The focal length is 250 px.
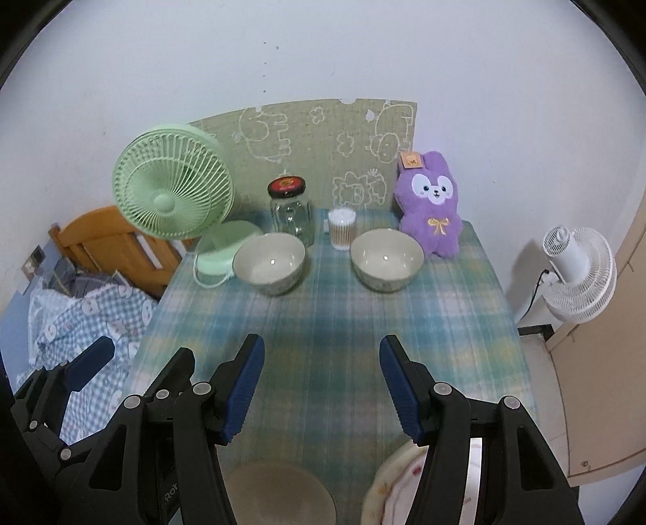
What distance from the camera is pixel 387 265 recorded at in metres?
0.44

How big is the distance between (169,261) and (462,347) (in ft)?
2.82

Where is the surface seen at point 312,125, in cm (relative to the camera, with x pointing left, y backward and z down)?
(1.8, -44.4, -31.0)

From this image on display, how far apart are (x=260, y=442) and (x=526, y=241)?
0.86 m

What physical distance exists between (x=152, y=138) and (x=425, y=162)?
49.5 cm

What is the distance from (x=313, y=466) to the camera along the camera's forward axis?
0.817 ft

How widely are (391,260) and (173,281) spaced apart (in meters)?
0.47

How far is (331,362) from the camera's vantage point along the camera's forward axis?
1.154 ft

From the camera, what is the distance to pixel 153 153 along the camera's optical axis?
0.26 meters

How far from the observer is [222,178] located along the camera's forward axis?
0.34 metres

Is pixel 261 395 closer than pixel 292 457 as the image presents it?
No

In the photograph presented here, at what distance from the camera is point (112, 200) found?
56.7 cm

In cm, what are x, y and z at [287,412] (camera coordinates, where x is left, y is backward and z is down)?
(4.6, -30.4, 18.6)

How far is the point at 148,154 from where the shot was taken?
25.8 centimetres

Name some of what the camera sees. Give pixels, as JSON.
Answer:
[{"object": "white fan", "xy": [579, 267]}, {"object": "beige plate", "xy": [279, 495]}]

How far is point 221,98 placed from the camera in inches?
15.48

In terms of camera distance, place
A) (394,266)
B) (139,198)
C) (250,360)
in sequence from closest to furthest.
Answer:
(250,360)
(139,198)
(394,266)

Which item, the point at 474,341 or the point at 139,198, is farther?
the point at 474,341
